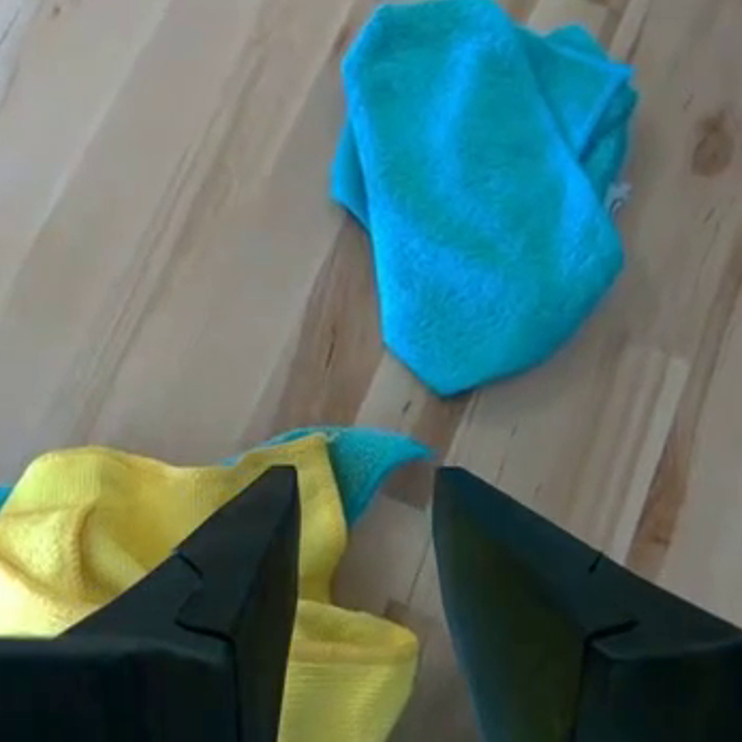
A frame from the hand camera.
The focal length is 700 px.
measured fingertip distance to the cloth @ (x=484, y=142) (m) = 0.26
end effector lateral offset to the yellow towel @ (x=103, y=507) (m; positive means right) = -0.09
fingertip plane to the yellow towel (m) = 0.12
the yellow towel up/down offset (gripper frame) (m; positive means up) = -0.07
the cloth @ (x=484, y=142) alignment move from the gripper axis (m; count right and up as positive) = 0.07, 0.05
